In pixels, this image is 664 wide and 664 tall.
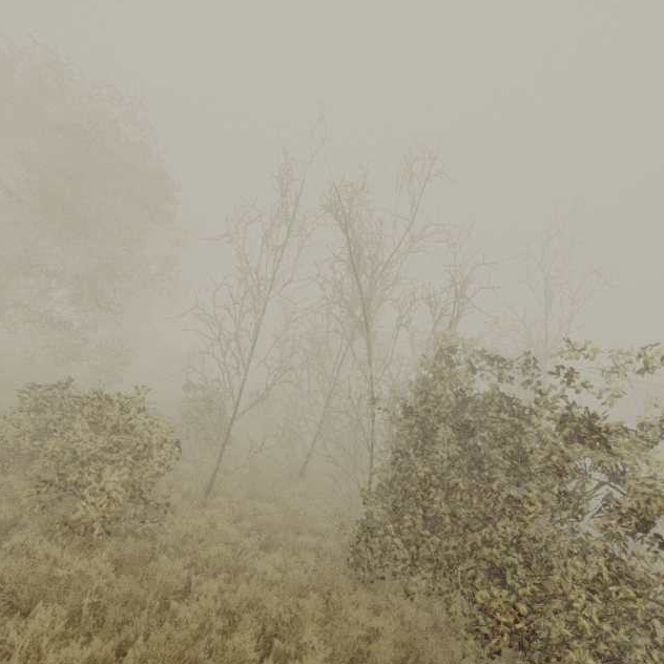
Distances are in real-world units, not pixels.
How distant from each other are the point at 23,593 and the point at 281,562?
177 inches

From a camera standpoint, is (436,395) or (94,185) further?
(94,185)

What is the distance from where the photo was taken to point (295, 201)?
10752mm

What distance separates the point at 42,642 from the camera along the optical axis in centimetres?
389

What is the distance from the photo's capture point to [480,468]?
655 centimetres

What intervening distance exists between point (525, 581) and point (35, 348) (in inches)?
751

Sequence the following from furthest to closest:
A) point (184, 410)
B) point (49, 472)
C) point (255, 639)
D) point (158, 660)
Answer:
point (184, 410) → point (49, 472) → point (255, 639) → point (158, 660)

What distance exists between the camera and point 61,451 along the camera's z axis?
6.97m

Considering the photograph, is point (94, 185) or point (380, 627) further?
point (94, 185)

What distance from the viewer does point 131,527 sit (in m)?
7.08

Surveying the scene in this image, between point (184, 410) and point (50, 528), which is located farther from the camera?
point (184, 410)

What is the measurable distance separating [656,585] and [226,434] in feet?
31.8

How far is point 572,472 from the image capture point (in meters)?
5.46

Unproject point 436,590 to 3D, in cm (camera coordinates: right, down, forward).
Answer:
(195, 483, 627)

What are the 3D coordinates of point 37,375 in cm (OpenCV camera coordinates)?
(-1472, 219, 1685)

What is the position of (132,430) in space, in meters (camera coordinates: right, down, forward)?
(-4.27, 2.11, 7.23)

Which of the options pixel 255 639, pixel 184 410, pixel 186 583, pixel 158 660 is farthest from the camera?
pixel 184 410

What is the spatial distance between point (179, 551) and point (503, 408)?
7.55 m

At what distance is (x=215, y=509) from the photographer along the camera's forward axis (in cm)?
872

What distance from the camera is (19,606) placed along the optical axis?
4.73 metres

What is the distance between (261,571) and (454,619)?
12.0ft

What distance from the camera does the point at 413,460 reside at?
8039 mm

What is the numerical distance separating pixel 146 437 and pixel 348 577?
5.55 meters
